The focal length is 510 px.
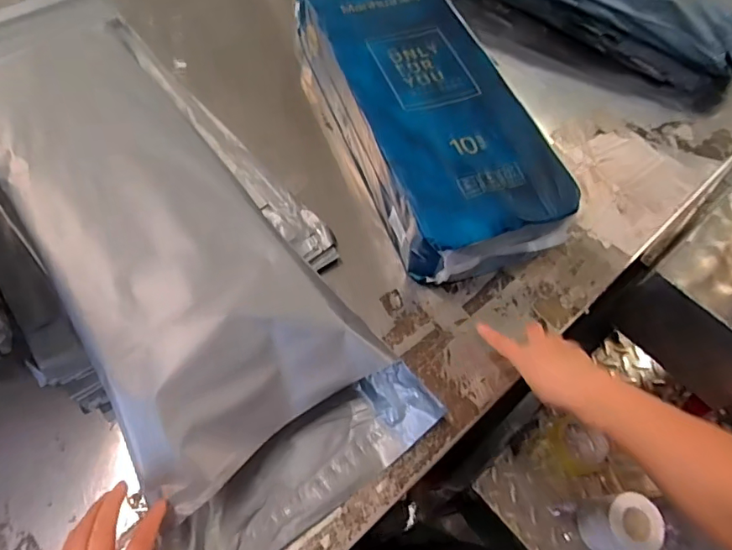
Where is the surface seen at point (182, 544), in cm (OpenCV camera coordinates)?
(-17.8, 26.1, 49.0)

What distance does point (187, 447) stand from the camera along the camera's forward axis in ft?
1.585

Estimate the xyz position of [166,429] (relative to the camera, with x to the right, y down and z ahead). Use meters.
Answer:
(-0.191, 0.147, 0.479)

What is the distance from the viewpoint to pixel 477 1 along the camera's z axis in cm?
101.1

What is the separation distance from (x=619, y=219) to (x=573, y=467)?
42.5cm

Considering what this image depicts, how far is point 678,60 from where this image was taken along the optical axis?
2.927 feet

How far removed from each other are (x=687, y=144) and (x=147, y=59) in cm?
89.1

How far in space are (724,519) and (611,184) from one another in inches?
21.17

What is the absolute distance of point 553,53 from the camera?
0.979m

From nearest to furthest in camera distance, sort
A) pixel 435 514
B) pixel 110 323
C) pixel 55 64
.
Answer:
pixel 110 323
pixel 55 64
pixel 435 514

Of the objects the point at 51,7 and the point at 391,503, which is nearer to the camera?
the point at 391,503

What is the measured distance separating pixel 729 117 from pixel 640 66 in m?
0.173

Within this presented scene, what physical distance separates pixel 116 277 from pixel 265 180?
0.274m

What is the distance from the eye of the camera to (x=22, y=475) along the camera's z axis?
54.4 cm

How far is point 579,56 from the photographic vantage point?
957 mm

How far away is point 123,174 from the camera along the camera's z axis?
0.589 meters

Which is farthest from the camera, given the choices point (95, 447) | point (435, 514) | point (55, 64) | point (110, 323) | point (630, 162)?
point (435, 514)

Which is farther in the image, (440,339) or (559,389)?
(440,339)

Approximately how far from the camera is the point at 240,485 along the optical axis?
55.6 cm

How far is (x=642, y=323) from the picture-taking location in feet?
2.419

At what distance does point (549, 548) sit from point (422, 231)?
1.871 feet

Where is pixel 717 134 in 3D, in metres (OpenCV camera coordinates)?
(0.571, -0.229, 0.853)

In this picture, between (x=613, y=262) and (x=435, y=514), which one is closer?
(x=613, y=262)
